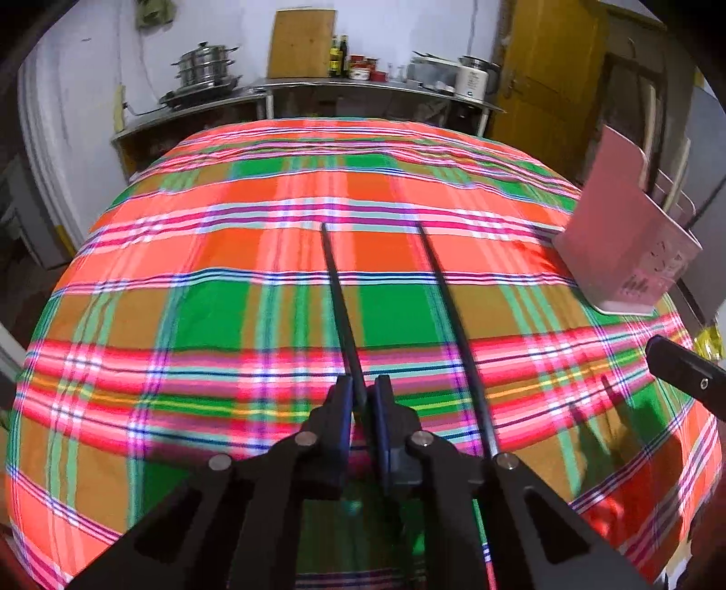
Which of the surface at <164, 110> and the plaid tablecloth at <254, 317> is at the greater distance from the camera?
The surface at <164, 110>.
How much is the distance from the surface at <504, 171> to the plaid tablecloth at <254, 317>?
37.0 cm.
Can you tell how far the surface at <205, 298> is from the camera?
14.7 cm.
